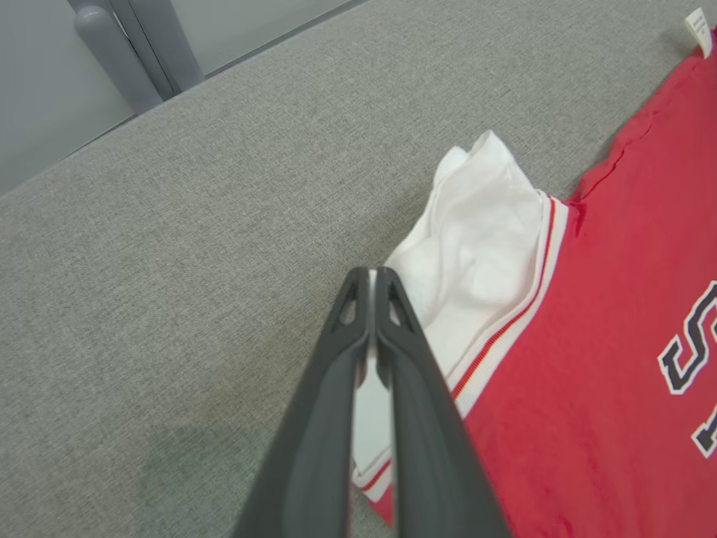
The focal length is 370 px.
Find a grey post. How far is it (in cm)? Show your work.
Location: (107, 53)
Endpoints: (98, 61), (129, 43)
Span in pixels = √((129 − 98)² + (61 − 43)²) = 36 px
Physical span ≈ 4.2 cm
Depth = focal length × physical span ÷ span in pixels = 370 × 4.2 ÷ 36 = 43.2 cm
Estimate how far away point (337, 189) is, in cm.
19.1
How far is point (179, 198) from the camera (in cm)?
18.4
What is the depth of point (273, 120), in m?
0.207
